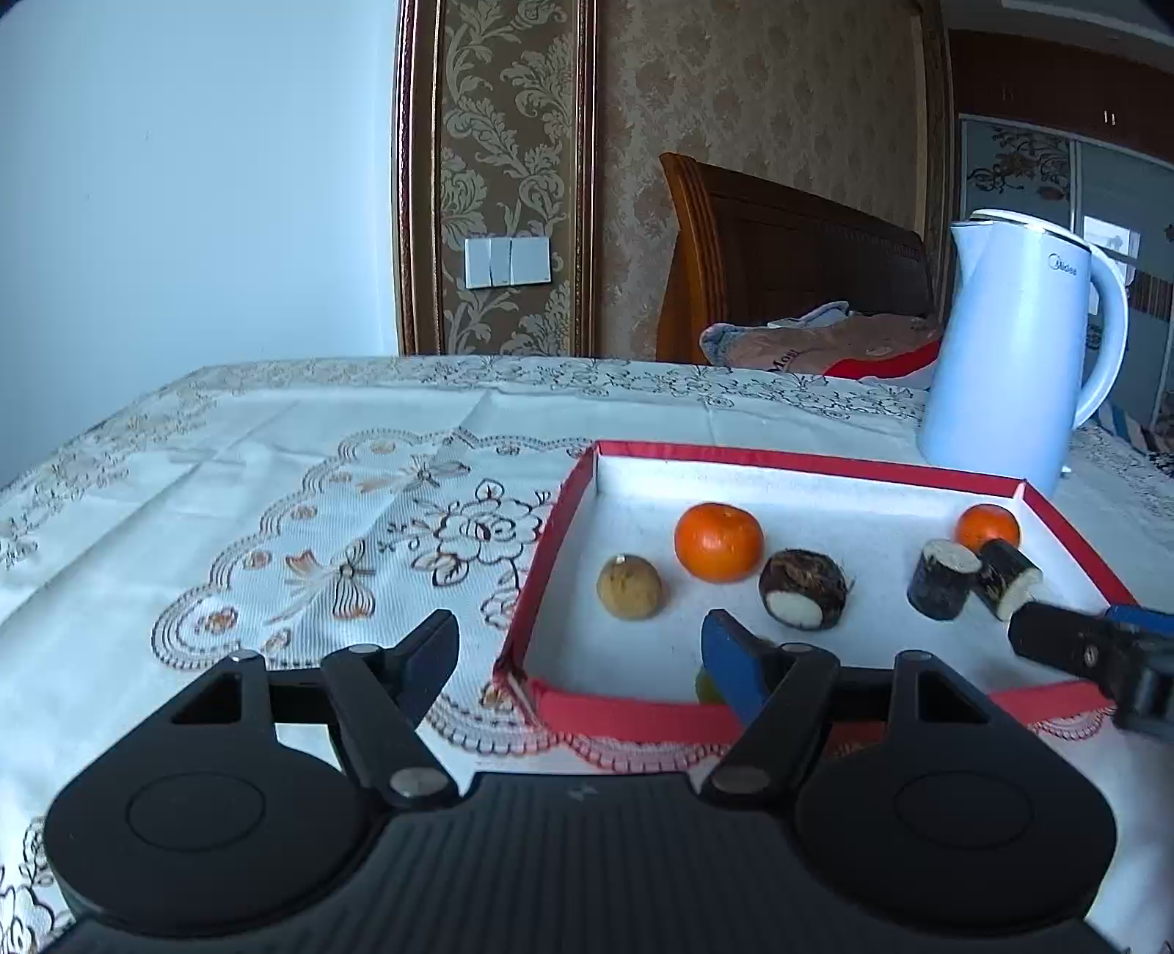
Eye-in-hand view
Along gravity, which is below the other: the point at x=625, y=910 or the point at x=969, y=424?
the point at x=969, y=424
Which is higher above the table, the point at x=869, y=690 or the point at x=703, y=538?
the point at x=869, y=690
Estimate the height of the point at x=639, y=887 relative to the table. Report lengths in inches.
4.3 inches
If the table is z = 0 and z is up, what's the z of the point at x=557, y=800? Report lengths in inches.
4.2 inches
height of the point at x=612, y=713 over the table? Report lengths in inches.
1.0 inches
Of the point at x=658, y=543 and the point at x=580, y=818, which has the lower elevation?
the point at x=658, y=543
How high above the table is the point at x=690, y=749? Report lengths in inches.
0.0 inches
